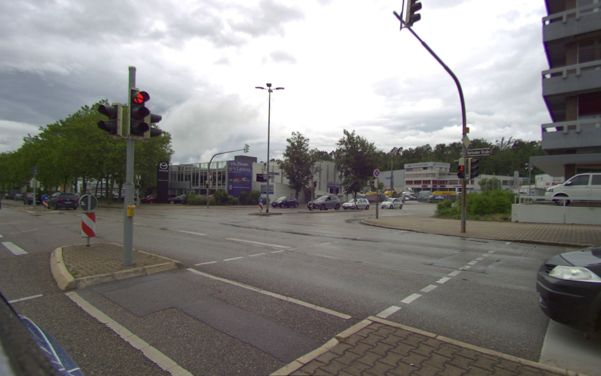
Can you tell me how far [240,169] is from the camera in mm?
47422

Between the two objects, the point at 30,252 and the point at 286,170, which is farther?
the point at 286,170

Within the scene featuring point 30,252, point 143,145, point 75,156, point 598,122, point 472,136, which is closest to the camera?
point 30,252

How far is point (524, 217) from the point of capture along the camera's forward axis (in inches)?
647

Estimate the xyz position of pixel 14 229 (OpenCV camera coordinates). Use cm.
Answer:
(-1165, 171, 1295)

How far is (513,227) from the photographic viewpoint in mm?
13967

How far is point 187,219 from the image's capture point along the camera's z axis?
19.0 m

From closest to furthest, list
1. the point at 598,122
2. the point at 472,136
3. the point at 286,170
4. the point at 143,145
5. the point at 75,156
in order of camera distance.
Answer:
the point at 472,136 → the point at 598,122 → the point at 75,156 → the point at 143,145 → the point at 286,170

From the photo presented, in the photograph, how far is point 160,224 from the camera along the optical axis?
15.0m

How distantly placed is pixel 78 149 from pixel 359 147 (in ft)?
146

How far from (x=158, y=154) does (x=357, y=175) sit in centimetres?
3333

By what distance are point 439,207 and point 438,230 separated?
12895 millimetres

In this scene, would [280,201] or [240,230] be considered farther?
[280,201]

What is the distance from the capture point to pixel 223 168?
49220 millimetres

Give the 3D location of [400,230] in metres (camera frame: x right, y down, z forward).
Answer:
(4.77, 1.91, 14.26)

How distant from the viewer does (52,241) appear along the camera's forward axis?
951 cm

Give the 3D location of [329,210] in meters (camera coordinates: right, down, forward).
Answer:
(3.34, 2.29, 30.81)

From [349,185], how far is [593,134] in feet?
129

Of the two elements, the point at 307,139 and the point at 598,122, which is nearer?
the point at 598,122

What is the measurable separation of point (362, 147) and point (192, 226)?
4303 cm

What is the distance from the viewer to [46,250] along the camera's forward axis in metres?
7.74

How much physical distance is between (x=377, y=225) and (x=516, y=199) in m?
7.69

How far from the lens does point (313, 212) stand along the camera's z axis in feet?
95.1
